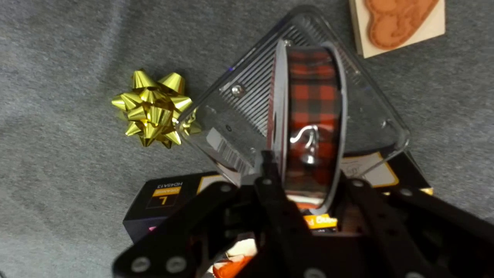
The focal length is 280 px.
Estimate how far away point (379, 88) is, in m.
0.224
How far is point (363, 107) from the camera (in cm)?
22.8
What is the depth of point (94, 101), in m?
0.245
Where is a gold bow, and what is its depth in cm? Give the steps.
Pixel: (153, 105)
Endpoints: (112, 104), (182, 112)
Size in pixels = sqrt((182 - 112)^2 + (112 - 104)^2) = 70 px
Real size: about 5.5 cm
Depth = focal length * real size / size in pixels = 280 * 5.5 / 70 = 22.0 cm
